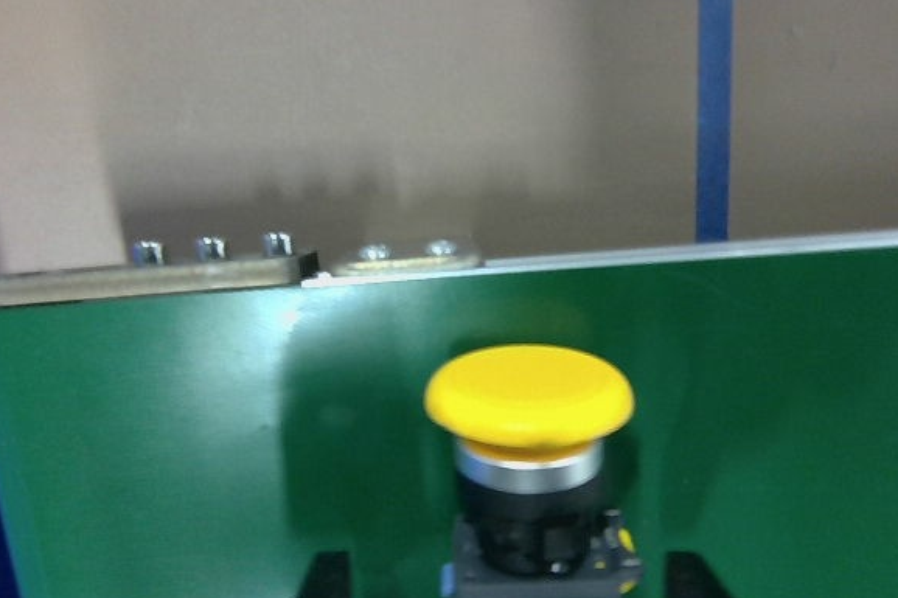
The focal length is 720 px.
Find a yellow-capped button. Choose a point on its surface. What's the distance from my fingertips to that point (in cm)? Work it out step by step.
Where the fingertips would meet: pixel (516, 582), depth ~ 16.0 cm
Yellow-capped button: pixel (535, 399), depth ~ 13.9 cm
Ahead = object depth - fingertip depth = 13.9 - 16.0 = -2.1 cm
Right of the fingertips ~ 0.2 cm
Down from the fingertips ~ -4.3 cm
Straight-line distance = sqrt(ahead**2 + right**2 + down**2) = sqrt((-2.1)**2 + 0.2**2 + (-4.3)**2) = 4.8 cm
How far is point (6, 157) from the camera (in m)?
0.217
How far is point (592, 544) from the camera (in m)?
0.148
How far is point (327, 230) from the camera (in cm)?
22.2
